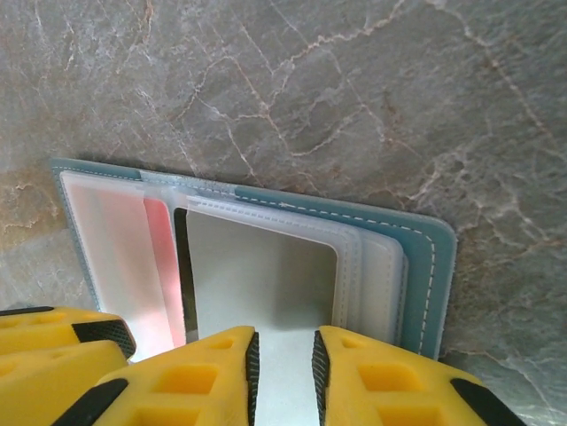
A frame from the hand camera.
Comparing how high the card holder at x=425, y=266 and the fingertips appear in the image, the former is higher.
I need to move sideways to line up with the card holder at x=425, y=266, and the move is 3 centimeters right.
